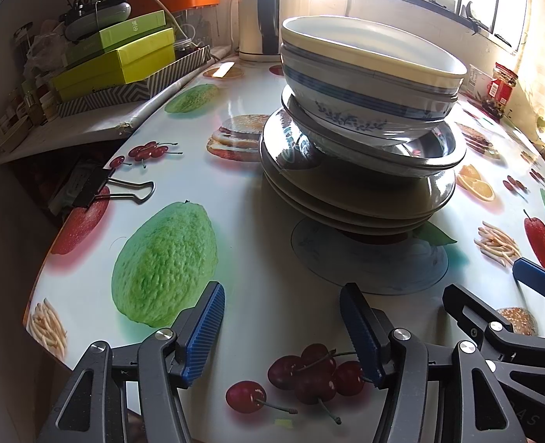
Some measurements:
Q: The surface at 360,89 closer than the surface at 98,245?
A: Yes
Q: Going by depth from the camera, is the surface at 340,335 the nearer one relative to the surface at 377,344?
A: No
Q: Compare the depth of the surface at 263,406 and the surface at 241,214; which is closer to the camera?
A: The surface at 263,406
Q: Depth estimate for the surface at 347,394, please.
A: 90 mm
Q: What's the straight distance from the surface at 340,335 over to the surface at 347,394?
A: 32 mm
